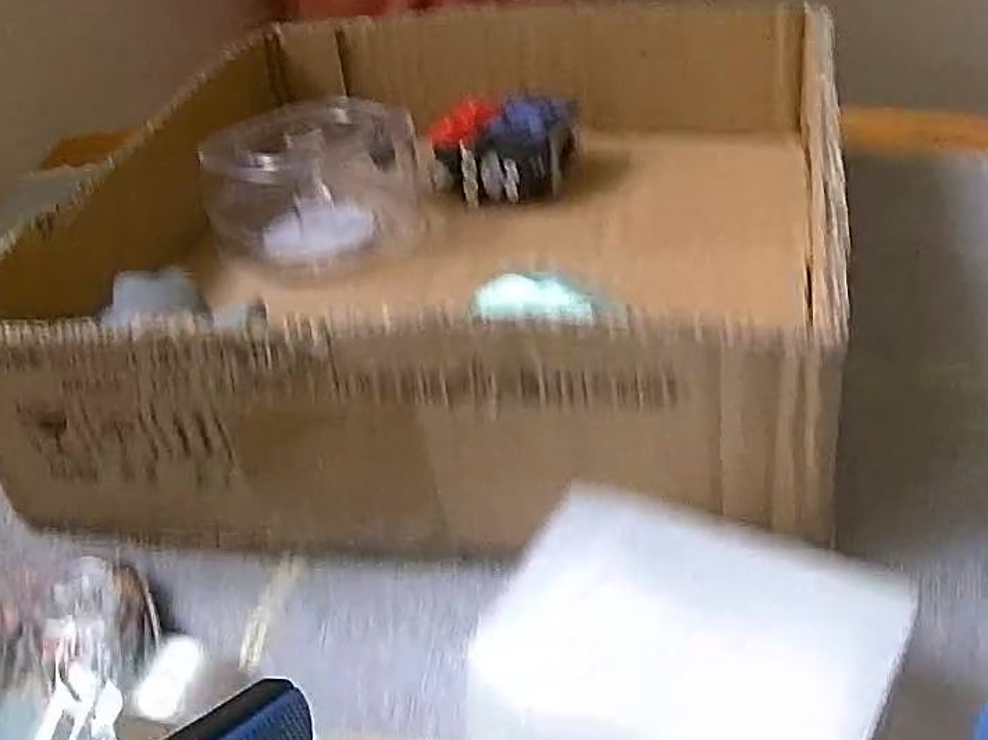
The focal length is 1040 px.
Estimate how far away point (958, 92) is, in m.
1.096
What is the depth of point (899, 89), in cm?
110.8
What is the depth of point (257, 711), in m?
0.115
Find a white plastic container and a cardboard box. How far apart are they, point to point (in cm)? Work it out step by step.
White plastic container: pixel (694, 667), depth: about 20.6 cm
Cardboard box: pixel (377, 415), depth: about 24.5 cm
Difference across the image: about 9.1 cm
Depth difference = 24.5 - 20.6 = 3.9 cm
Total distance = sqrt(difference across the image^2 + depth difference^2) = sqrt(9.1^2 + 3.9^2) = 9.9 cm
